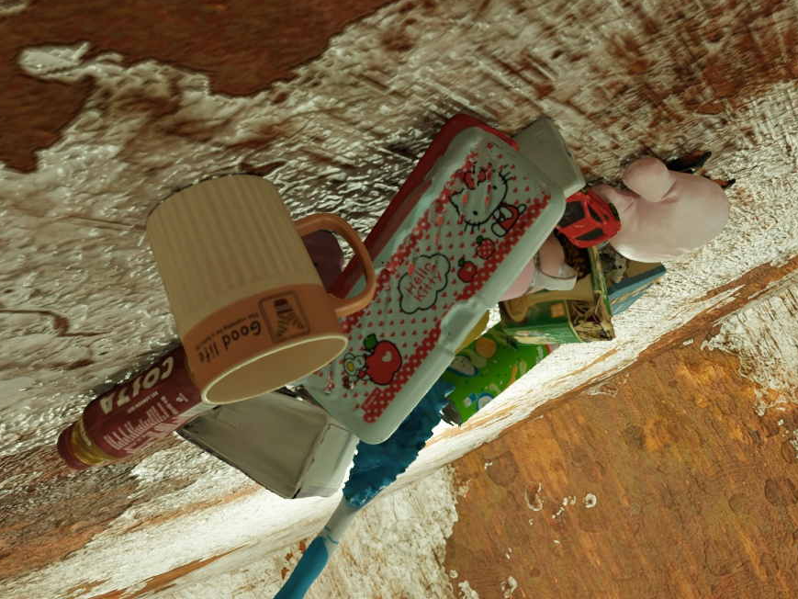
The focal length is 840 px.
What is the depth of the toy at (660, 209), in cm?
80.1
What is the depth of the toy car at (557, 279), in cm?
93.9
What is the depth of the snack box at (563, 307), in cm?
84.8
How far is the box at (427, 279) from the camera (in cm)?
53.5
